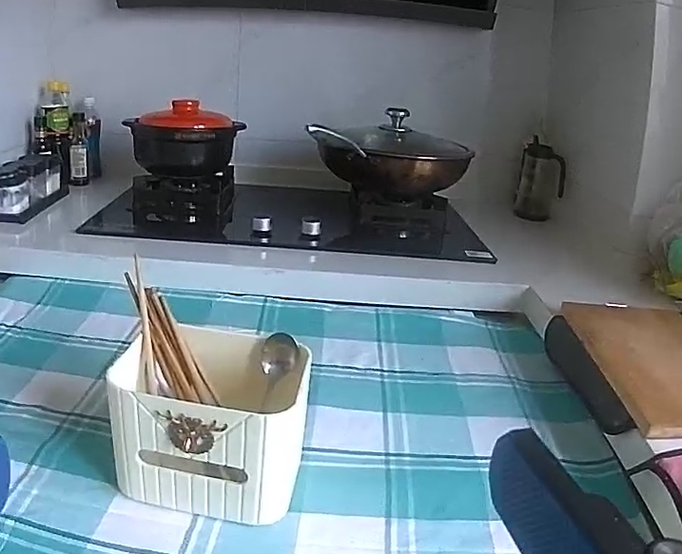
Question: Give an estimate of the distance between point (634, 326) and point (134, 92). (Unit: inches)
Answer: 48.2

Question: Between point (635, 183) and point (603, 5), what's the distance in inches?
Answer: 15.8

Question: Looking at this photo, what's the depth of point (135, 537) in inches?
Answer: 17.5

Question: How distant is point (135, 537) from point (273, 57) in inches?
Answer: 46.2

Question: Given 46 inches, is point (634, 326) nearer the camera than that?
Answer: Yes

